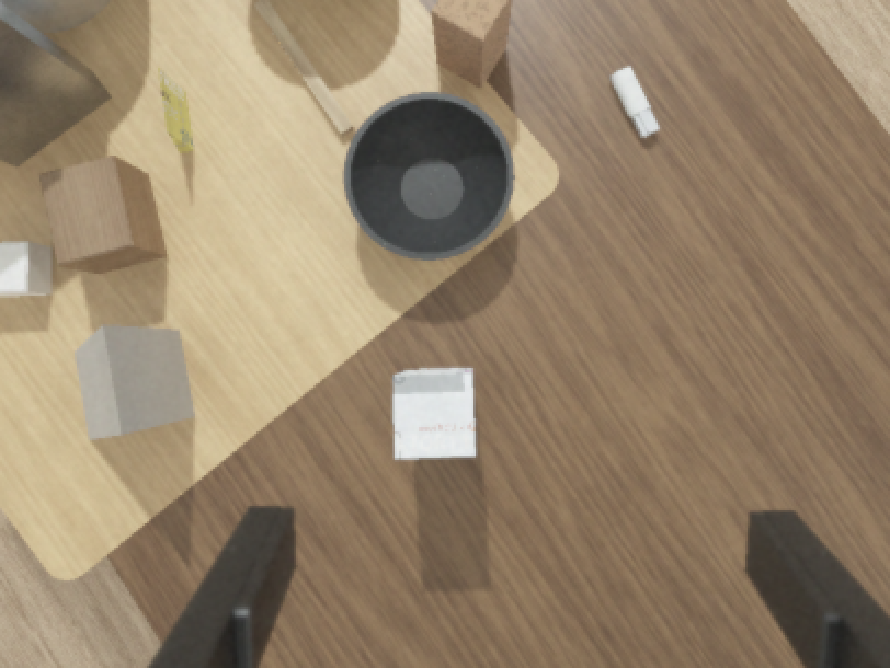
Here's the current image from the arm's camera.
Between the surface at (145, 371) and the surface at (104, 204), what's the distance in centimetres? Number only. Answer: 10.3
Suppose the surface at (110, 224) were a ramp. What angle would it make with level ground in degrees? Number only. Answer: 0
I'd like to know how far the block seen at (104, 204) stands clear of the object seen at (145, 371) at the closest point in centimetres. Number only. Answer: 4.7
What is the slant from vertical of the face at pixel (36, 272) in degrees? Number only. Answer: 2
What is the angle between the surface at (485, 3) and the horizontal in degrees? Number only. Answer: 0
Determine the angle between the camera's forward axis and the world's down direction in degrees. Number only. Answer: 2
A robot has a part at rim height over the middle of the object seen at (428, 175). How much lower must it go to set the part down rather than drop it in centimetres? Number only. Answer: 4.2
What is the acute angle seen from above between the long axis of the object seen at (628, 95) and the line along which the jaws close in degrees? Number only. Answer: 65
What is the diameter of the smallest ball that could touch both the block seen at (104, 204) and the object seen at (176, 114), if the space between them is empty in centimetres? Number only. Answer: 2.4
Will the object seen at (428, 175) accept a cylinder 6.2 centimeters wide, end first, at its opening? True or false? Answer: true
